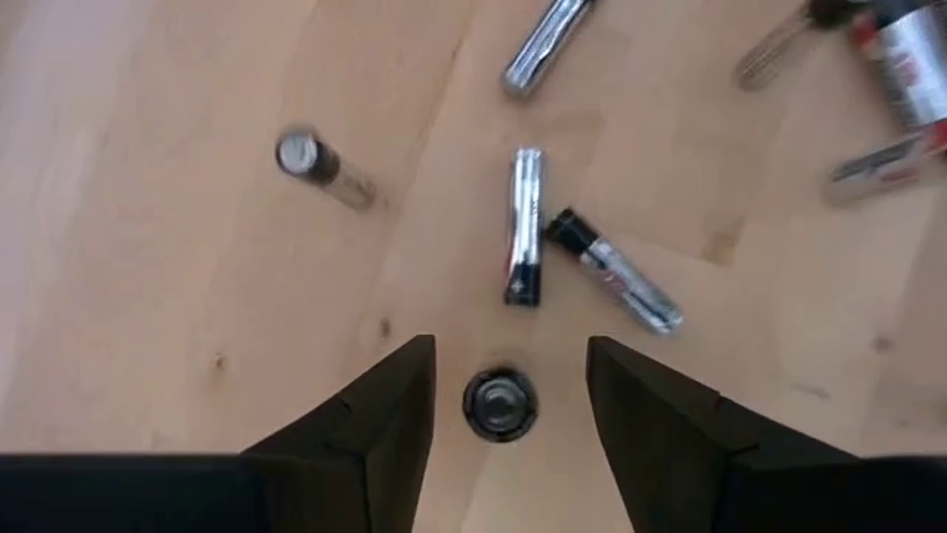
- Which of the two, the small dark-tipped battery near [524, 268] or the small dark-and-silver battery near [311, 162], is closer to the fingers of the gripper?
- The small dark-tipped battery.
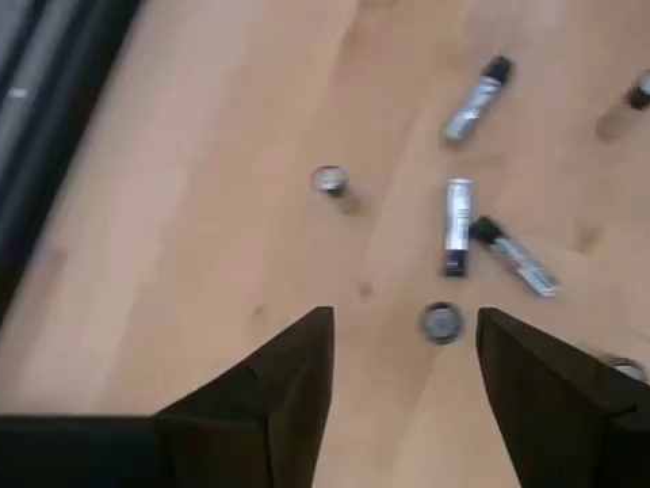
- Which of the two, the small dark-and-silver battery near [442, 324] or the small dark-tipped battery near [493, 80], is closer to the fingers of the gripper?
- The small dark-and-silver battery.
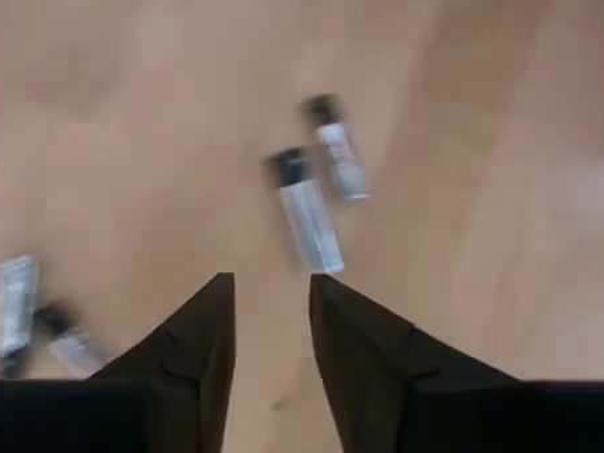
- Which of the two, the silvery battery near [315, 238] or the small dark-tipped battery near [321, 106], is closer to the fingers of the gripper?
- The silvery battery.
